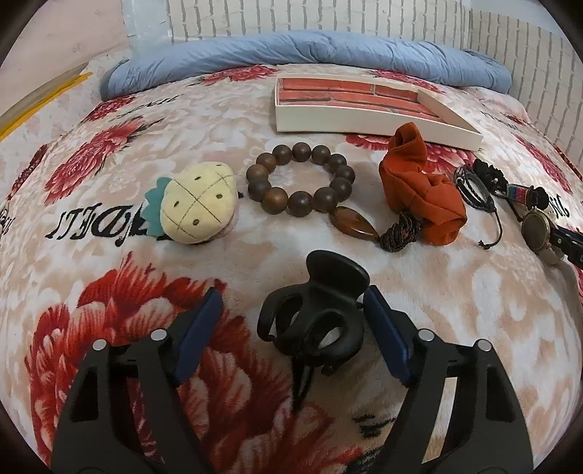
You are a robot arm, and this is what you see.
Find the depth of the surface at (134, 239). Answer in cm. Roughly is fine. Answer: Close to 15 centimeters.
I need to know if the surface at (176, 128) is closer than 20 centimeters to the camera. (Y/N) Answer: N
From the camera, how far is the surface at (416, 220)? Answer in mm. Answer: Maybe 134 millimeters.
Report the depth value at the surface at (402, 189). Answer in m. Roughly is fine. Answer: It's 0.13 meters away.
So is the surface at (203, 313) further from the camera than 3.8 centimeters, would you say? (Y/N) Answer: Y
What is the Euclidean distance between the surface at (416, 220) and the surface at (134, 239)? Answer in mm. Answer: Roughly 211 millimeters.
